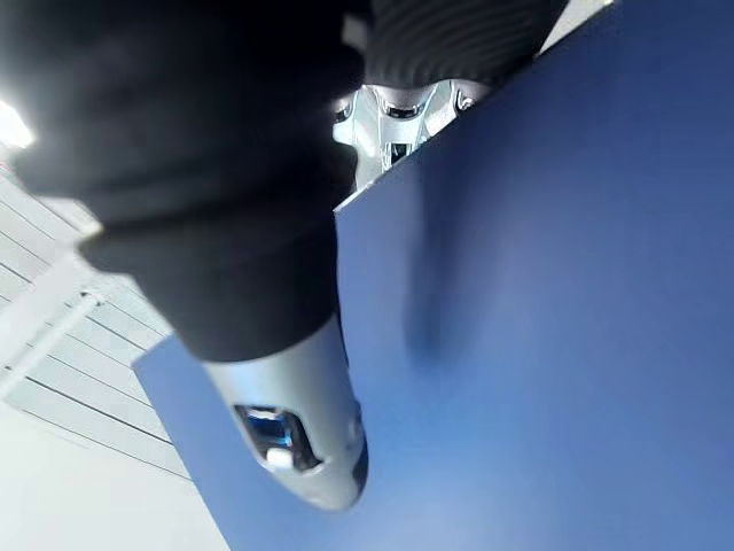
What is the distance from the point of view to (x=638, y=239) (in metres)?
0.12

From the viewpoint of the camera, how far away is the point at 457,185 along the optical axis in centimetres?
13.8

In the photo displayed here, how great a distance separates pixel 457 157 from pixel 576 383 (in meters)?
0.10

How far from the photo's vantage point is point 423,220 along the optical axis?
0.474 ft

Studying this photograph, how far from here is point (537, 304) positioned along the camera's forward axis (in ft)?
0.45

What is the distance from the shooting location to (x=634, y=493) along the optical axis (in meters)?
0.14

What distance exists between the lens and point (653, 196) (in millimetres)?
116

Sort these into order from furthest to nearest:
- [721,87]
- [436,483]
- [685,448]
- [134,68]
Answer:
[436,483], [685,448], [721,87], [134,68]

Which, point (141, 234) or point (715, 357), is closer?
point (141, 234)

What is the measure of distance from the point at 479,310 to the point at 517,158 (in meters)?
0.06

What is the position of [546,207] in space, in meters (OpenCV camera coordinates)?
(0.070, -0.030, 0.129)

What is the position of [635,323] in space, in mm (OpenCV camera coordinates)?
(101, 12, 126)

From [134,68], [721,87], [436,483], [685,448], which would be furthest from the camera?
[436,483]

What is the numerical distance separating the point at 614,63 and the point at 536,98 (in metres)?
0.02

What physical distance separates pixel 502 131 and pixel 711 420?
12.8 cm

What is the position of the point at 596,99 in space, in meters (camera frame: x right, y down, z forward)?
(0.081, -0.064, 0.117)

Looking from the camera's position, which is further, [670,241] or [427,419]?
[427,419]

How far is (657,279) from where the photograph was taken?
0.12 m

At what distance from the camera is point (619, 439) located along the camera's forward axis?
136 mm

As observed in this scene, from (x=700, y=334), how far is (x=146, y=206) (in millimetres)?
176

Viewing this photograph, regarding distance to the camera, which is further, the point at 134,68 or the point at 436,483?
the point at 436,483

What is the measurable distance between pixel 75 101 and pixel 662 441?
20.2 cm

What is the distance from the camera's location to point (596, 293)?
12.9 centimetres
